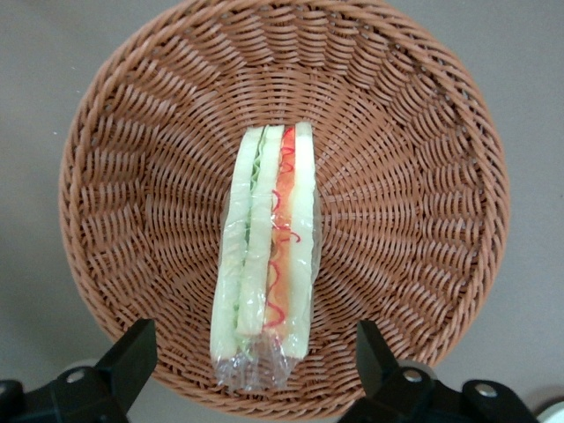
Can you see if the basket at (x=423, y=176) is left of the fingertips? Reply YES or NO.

NO

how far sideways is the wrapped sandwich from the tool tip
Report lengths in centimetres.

Roughly 0.3cm to the right for the wrapped sandwich.

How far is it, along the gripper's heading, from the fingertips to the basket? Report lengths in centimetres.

It's 10.2cm.

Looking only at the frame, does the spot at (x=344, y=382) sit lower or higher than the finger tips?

In the frame, the spot at (x=344, y=382) appears lower than the finger tips.

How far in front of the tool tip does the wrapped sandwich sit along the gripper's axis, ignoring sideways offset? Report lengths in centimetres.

2.0cm in the pointing direction.

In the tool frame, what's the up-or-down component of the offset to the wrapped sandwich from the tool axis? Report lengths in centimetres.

Offset is 2.9cm up.

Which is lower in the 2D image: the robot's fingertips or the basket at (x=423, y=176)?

In the 2D image, the robot's fingertips appear lower than the basket at (x=423, y=176).

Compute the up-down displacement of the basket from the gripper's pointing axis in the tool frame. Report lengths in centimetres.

Around 6.6cm up, I think.

